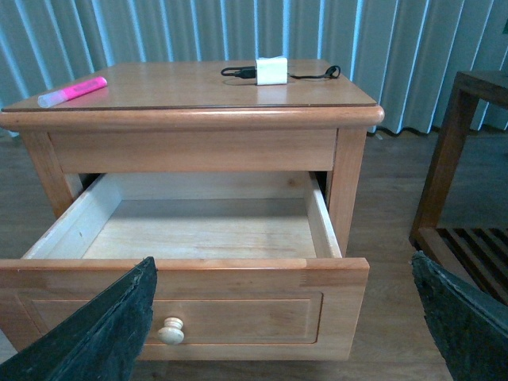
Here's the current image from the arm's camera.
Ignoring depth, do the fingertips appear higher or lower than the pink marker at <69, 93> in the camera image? Lower
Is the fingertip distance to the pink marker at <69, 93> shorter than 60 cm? Yes
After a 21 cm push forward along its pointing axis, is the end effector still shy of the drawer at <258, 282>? No
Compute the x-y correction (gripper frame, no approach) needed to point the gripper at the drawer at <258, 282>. Left: 0.5 cm and down: 13.8 cm
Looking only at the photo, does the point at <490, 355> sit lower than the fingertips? Yes
